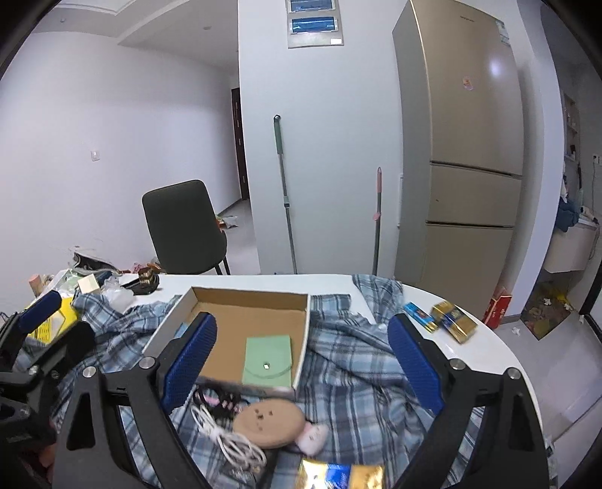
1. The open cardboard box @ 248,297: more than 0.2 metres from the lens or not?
Yes.
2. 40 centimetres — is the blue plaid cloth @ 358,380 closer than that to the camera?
Yes.
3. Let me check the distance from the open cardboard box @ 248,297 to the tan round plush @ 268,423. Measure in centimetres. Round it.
About 25 centimetres.
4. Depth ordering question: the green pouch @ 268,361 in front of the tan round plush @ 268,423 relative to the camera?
No.
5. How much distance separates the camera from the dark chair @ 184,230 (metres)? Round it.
About 1.09 metres.
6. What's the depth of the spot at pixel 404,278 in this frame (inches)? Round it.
About 48 inches.
